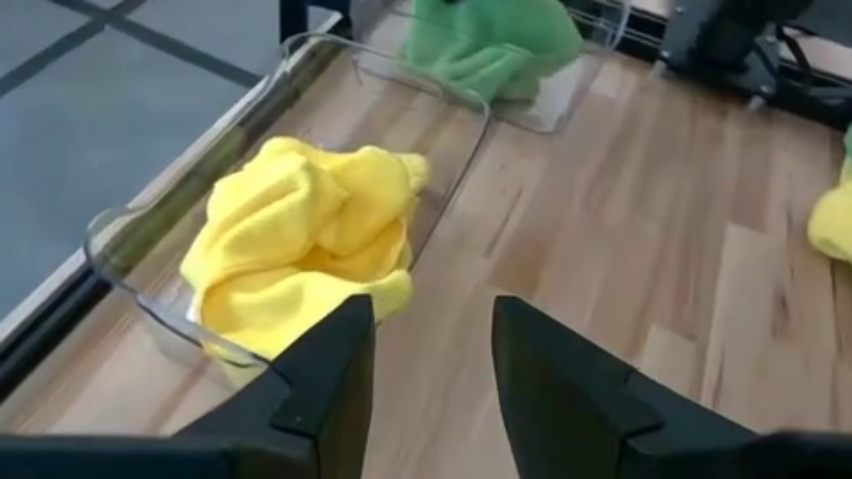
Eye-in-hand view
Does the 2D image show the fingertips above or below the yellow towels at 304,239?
below
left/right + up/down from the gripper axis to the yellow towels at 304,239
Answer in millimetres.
left by 62 and down by 73
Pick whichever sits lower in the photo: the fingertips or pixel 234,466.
pixel 234,466
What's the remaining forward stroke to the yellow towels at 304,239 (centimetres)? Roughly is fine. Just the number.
23
